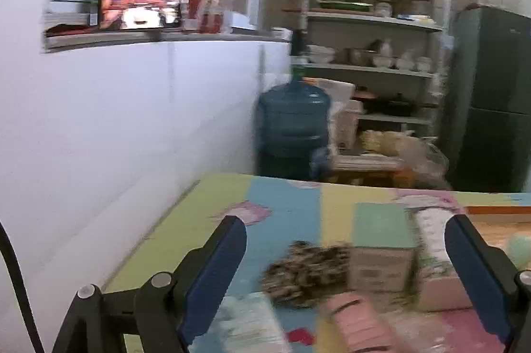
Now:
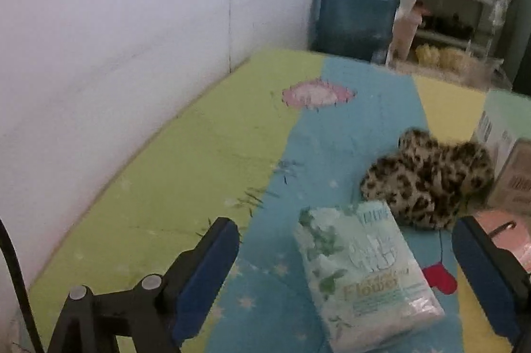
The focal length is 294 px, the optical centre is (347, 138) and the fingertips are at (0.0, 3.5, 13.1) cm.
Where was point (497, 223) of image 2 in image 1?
[342, 303]
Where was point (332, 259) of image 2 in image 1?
[229, 323]
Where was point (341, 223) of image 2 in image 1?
[236, 304]
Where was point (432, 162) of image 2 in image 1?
[301, 265]
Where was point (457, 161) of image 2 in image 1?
[323, 262]
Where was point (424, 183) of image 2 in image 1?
[296, 279]
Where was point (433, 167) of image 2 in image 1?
[300, 269]
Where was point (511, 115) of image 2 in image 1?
[360, 225]
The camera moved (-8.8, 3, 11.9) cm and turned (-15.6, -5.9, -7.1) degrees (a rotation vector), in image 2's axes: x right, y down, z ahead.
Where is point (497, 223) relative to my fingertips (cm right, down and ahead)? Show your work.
Same point in image 1: (342, 303)
Lens distortion: too large to triangulate
Depth ≈ 16.8 cm
Right of the camera ≈ 9.8 cm
Down from the camera ≈ 5.6 cm
Offset = (right, down, depth) - fingertips = (9.8, 5.6, 16.8) - (0.0, 3.5, 13.1) = (9.8, 2.1, 3.7) cm
Between the fingers? no
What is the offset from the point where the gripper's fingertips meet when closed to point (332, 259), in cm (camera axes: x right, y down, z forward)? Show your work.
Same point in image 1: (229, 323)
Lens distortion: too large to triangulate
Depth ≈ 12.9 cm
Right of the camera ≈ -0.7 cm
Down from the camera ≈ 5.7 cm
Offset = (right, down, depth) - fingertips = (-0.7, 5.7, 12.9) - (0.0, 3.5, 13.1) = (-0.7, 2.2, -0.2) cm
Between the fingers? no
